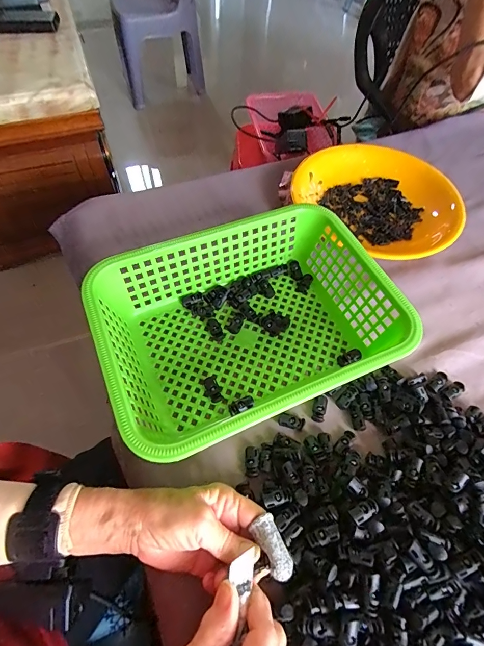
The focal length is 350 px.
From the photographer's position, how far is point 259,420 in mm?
290

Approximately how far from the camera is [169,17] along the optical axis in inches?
53.12

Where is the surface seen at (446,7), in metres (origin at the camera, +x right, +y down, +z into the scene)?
(0.369, -0.569, 0.633)

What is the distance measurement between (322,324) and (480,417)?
19.1cm

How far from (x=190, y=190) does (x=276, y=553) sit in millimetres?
471

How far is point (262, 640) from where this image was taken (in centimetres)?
23.2

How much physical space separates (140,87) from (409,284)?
1.837m

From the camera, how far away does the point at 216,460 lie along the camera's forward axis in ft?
1.122

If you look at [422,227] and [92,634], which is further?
[422,227]

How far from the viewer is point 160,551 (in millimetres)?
273

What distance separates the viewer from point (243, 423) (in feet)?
0.937

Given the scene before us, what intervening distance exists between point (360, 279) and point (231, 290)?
152 mm

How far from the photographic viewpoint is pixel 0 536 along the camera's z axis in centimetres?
25.1

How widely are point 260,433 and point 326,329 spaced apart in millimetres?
151

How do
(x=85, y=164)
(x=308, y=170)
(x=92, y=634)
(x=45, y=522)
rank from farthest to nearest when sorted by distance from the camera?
(x=85, y=164), (x=308, y=170), (x=92, y=634), (x=45, y=522)

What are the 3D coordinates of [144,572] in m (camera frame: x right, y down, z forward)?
(-0.117, 0.299, 0.420)

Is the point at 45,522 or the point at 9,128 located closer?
the point at 45,522

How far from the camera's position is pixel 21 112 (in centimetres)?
71.5

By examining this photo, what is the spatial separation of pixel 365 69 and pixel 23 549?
1089 mm

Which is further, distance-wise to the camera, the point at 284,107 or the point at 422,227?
the point at 284,107

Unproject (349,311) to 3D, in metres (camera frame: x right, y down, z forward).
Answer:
(0.129, -0.014, 0.422)

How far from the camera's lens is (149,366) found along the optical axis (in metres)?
0.388

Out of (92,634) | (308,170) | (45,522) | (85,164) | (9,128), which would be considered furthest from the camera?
(85,164)
